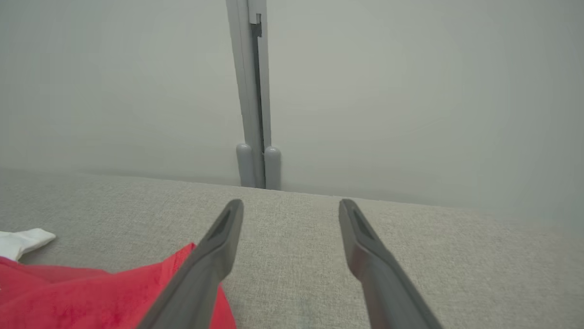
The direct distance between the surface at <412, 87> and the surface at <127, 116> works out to 627 mm.
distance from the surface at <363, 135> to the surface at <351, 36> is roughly 193 mm
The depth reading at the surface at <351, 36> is 423 mm.
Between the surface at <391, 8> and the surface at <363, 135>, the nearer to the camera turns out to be the surface at <391, 8>.
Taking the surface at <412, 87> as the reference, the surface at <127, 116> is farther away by 113 mm.
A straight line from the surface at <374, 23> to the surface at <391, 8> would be 31 mm long.
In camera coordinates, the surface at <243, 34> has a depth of 446 mm.
